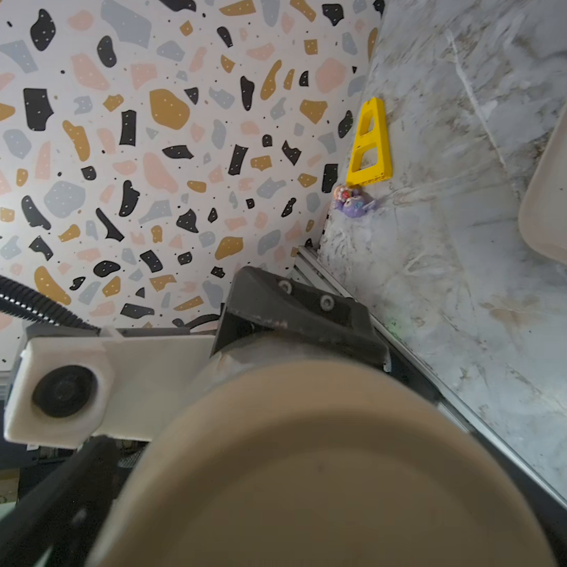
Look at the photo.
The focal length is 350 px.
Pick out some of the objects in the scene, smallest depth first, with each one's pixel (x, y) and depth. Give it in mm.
1. yellow plastic wedge: [372, 130], 536 mm
2. small purple toy: [355, 203], 541 mm

